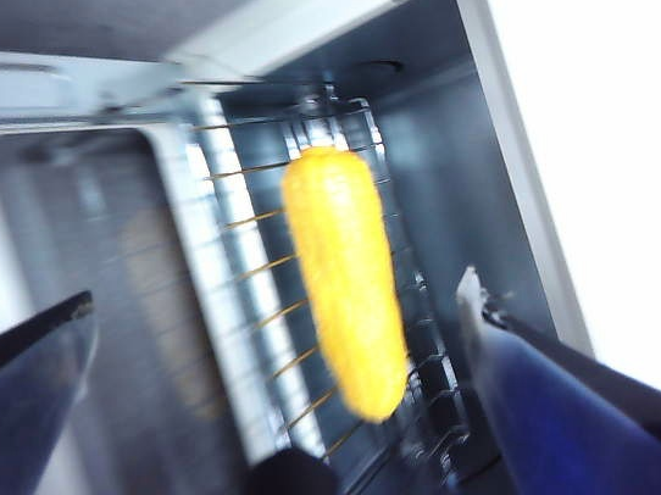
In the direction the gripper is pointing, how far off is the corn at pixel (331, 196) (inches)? Roughly 4.9 inches
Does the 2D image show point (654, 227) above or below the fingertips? Above
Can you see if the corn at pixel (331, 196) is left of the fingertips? No
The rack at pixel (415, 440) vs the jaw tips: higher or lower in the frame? Lower
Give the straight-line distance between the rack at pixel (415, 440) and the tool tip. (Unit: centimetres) Roughly 6.4 centimetres
